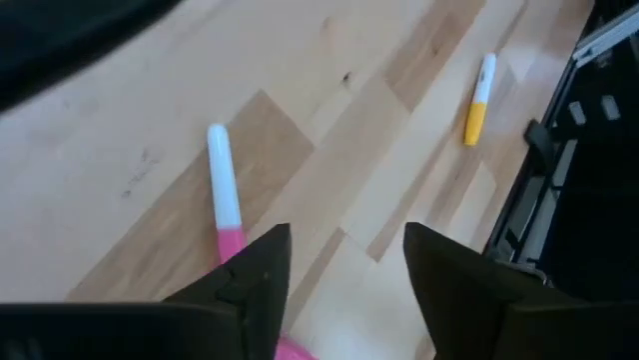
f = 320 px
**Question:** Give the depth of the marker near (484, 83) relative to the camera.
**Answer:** approximately 27.4 centimeters

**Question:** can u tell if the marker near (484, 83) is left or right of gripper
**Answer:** right

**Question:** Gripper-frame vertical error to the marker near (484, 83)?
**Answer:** up 4.2 centimeters

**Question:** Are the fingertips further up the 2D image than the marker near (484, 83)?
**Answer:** no

